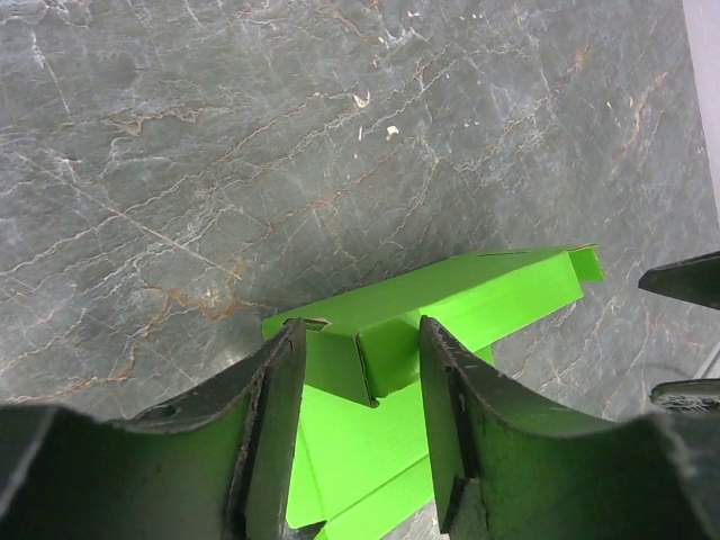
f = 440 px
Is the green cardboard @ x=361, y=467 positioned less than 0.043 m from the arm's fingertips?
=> Nope
